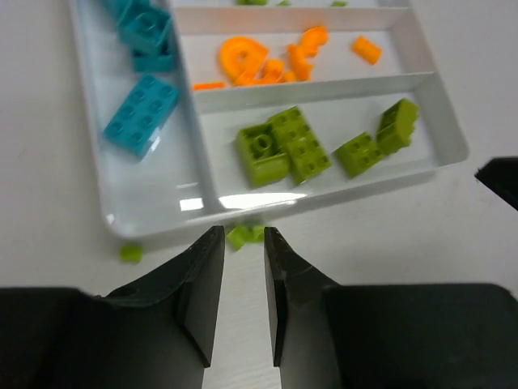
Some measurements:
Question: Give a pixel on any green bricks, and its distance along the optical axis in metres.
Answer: (286,145), 0.273 m

